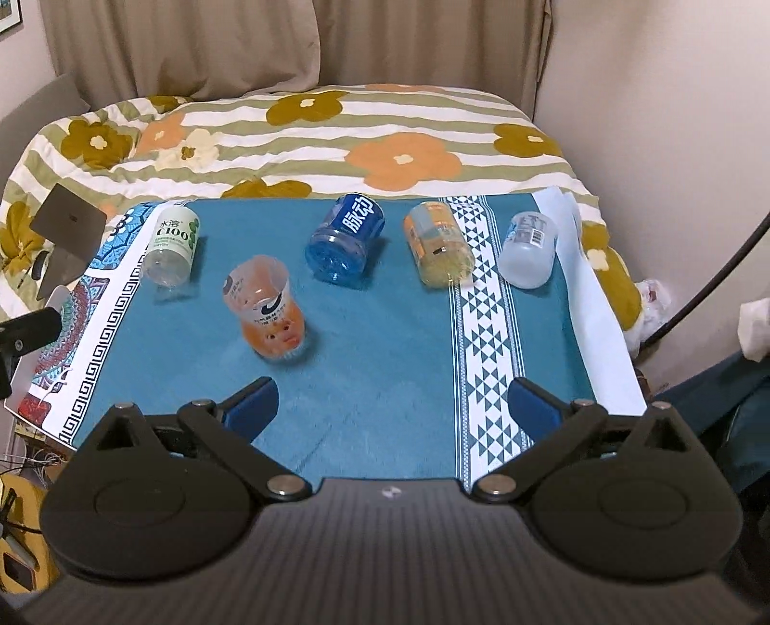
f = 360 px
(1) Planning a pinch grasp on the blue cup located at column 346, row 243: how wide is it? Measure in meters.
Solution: About 0.058 m, judging by the image.
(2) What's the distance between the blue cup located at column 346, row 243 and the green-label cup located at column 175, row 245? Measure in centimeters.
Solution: Somewhere around 20.0 cm.
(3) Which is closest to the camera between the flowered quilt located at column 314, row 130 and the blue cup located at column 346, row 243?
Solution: The blue cup.
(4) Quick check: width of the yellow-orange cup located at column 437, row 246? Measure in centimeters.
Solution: Maybe 5.5 cm.
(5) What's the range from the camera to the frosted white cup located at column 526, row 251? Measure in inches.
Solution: Approximately 13.8 in.
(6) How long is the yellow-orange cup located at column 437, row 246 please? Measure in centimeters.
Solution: Probably 9.6 cm.
